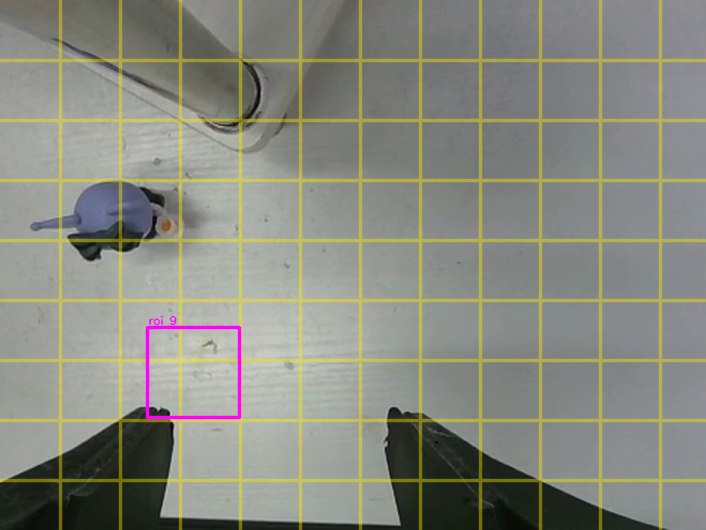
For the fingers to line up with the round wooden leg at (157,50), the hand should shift 26 millimeters left.
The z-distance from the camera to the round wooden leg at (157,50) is 136 millimeters.
